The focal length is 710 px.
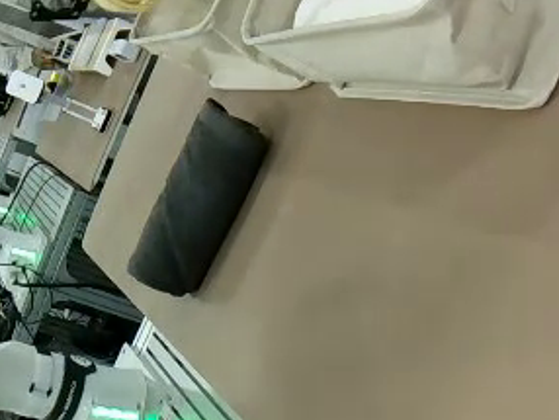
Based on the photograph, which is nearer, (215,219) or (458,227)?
(458,227)

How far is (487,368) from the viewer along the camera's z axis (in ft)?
1.429

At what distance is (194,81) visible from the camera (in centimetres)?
106.0

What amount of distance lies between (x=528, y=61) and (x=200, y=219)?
0.406 meters

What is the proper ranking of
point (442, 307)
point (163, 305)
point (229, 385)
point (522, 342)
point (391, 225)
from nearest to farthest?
point (522, 342)
point (442, 307)
point (391, 225)
point (229, 385)
point (163, 305)

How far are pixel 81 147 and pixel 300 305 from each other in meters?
1.586

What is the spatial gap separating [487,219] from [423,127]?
12.2 cm

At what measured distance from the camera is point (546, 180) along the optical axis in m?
0.455

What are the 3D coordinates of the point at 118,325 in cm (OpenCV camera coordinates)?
(-55.3, 39.5, 239.6)

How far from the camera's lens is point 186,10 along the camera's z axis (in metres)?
0.935

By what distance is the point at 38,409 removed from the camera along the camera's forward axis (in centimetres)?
100.1

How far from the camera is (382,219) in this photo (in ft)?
1.898

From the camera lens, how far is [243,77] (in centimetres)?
85.1

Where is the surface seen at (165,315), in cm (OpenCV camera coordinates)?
(-13.6, 12.6, 83.8)

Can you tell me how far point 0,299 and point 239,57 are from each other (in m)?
1.627

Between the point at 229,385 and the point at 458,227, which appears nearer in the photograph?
the point at 458,227

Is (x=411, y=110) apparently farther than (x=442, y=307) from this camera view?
Yes

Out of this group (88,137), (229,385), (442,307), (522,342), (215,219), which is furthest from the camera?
(88,137)

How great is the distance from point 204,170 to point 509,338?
41.3cm

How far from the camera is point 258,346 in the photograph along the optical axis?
65.4 cm

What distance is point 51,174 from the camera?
2.263m

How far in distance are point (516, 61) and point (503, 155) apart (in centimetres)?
7.2

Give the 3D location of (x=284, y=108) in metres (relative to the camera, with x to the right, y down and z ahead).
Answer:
(0.007, -0.113, 0.793)
